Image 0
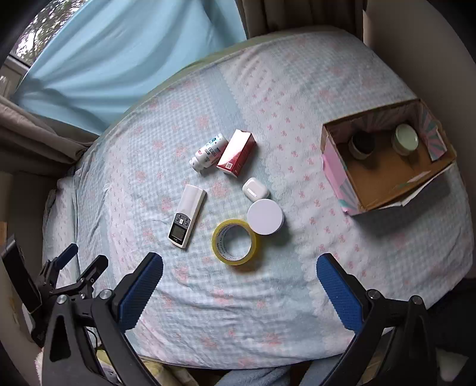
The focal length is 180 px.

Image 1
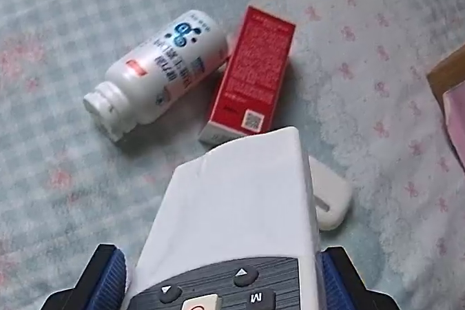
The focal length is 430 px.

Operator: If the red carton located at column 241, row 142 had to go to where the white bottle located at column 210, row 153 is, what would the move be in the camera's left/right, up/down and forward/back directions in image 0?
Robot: 7.4 cm to the left, then 2.0 cm down, then 1.9 cm forward
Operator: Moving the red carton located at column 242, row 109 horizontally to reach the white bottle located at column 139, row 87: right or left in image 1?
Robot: left
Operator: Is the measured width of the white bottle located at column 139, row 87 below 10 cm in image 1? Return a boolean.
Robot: true
